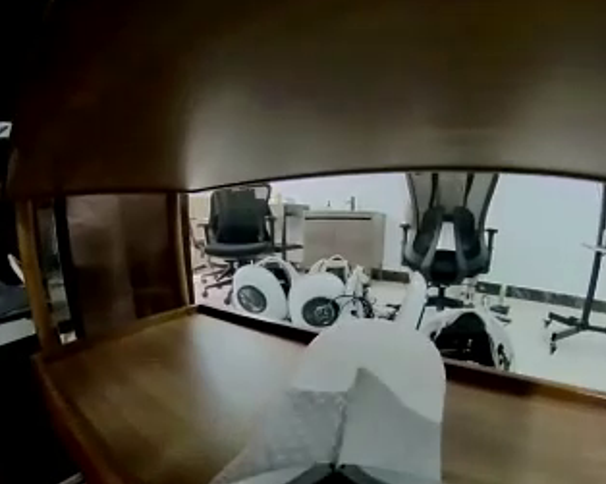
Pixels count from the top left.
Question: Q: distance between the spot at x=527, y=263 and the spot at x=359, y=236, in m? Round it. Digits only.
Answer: 1.7

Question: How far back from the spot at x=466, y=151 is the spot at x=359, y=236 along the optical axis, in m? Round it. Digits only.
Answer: 2.8

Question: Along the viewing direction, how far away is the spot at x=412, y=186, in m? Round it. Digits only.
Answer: 1.7

